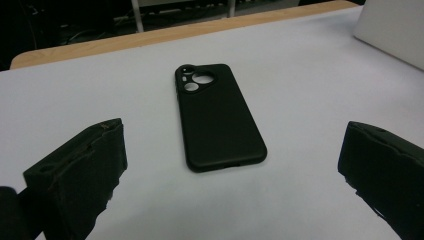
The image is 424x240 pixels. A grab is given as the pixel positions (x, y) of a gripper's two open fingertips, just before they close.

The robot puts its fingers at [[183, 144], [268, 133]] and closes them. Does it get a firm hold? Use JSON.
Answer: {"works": false, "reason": "off_balance"}

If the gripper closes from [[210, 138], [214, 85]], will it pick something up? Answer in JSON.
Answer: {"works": false, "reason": "too_narrow"}

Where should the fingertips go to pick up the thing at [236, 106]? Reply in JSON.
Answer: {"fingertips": [[173, 113], [249, 104]]}

